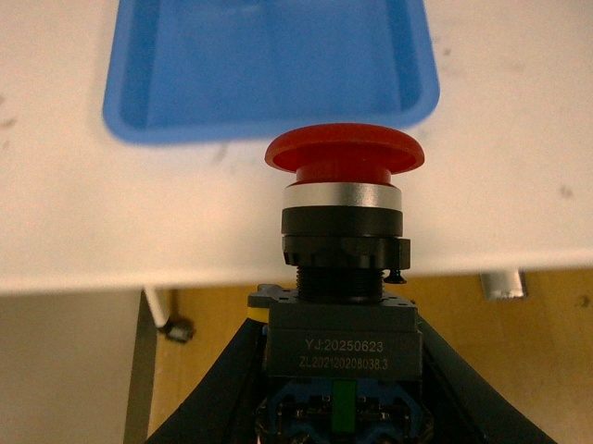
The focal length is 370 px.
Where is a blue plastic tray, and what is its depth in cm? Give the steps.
Pixel: (205, 69)
Endpoints: (109, 71), (435, 71)
Size in the image = 435 - 109 = 326 px
Actual size ≈ 27.7 cm
Distance from the camera = focal length × actual size / size in the image = 370 × 27.7 / 326 = 31.4 cm
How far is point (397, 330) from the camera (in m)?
0.072
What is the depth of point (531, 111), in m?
0.311
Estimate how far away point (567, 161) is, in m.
0.296
